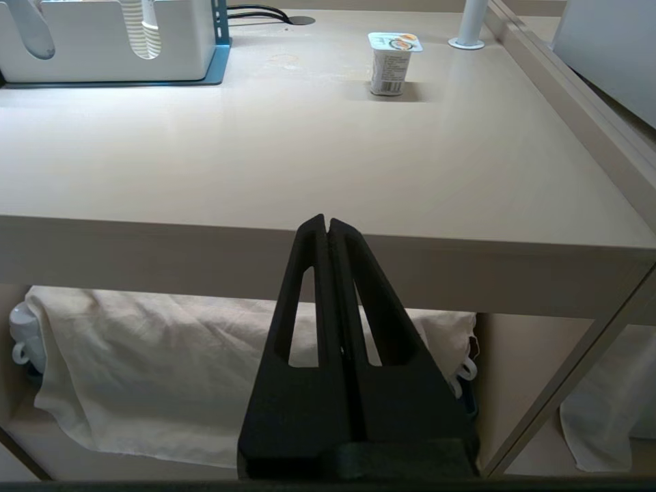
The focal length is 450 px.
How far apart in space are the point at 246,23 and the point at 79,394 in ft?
2.39

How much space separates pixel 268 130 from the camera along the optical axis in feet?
1.67

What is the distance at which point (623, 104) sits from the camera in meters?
0.56

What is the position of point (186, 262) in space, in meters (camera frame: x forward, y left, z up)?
(0.406, 0.132, -0.016)

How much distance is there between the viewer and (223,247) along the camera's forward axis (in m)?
0.39

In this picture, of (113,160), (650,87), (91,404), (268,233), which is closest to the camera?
(268,233)

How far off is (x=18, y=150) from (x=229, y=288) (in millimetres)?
281

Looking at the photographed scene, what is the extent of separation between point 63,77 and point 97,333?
39.5cm

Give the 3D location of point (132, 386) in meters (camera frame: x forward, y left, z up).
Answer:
(0.730, 0.335, -0.241)

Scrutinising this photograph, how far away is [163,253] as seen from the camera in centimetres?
40.0

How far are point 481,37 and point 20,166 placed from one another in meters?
0.72

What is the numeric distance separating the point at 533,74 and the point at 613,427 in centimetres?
56.2

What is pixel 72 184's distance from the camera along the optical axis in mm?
414

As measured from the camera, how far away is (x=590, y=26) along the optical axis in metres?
0.61

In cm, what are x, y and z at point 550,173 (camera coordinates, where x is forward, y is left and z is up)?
(46.3, -22.1, 7.2)

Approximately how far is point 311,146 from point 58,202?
258 mm

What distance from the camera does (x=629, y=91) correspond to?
0.55m

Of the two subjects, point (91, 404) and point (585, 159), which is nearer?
point (585, 159)

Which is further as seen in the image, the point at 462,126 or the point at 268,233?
the point at 462,126

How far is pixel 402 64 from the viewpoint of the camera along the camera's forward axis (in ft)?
1.85

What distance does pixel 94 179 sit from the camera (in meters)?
0.42

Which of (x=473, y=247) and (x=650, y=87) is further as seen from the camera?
(x=650, y=87)

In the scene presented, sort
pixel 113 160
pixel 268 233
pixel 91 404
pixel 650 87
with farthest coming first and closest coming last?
1. pixel 91 404
2. pixel 650 87
3. pixel 113 160
4. pixel 268 233
